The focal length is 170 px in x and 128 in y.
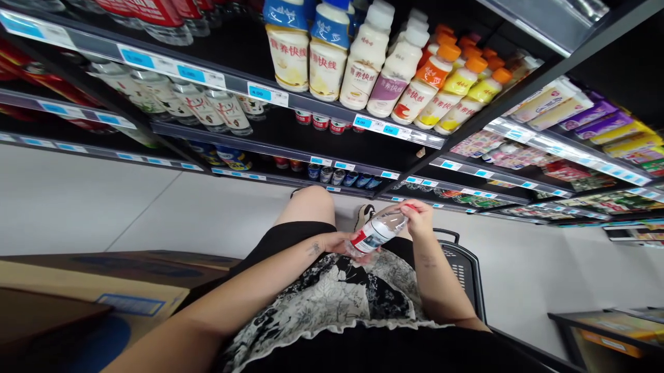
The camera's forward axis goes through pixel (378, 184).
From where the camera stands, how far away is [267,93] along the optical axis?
36.0cm

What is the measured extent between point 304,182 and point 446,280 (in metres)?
0.93

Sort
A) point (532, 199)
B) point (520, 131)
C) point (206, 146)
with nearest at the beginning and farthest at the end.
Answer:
point (520, 131) < point (206, 146) < point (532, 199)

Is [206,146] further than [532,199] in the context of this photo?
No

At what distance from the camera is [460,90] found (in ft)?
1.15

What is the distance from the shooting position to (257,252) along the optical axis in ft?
1.27

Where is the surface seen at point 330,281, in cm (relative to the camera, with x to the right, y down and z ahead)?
(-8.6, 23.3, 29.8)

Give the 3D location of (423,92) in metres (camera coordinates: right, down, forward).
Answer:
(0.096, -0.258, 0.349)

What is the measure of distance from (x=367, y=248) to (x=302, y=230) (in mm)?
199

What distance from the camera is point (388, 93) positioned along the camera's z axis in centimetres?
35.9

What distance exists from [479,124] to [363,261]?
1.668ft

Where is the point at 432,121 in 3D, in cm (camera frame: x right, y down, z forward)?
(14.4, -22.2, 43.4)

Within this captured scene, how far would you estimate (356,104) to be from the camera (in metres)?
0.39

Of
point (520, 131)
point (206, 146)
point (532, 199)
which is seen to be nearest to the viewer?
point (520, 131)

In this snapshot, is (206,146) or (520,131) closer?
(520,131)

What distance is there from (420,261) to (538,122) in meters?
0.54

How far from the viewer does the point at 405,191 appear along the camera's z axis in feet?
3.74

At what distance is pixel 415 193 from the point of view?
116.4 centimetres

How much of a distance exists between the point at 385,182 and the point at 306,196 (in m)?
0.52

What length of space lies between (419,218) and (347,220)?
74.7cm

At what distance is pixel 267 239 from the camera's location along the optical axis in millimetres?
395

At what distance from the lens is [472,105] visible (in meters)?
0.39
